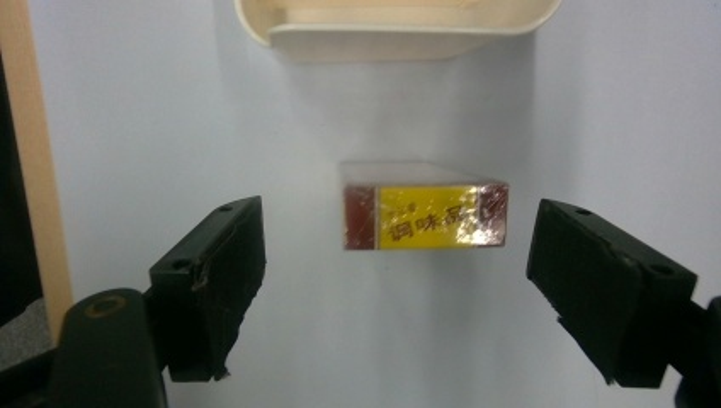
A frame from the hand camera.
| the yellow label located at <429, 215>_width | 21 mm |
| the yellow label located at <429, 215> maximum length | 35 mm |
